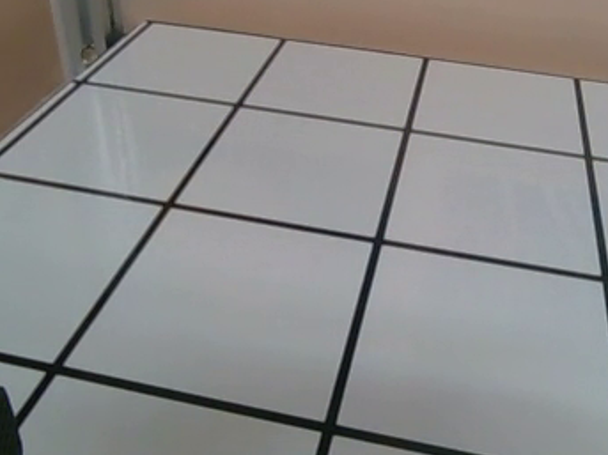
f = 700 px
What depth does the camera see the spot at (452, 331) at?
27.3 cm
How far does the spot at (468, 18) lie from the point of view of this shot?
45.9 cm
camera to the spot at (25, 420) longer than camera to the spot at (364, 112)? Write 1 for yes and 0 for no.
0
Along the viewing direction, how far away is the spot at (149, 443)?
23.4 cm
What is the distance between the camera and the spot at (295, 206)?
33.4 cm
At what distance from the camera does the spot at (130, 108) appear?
40.3 cm
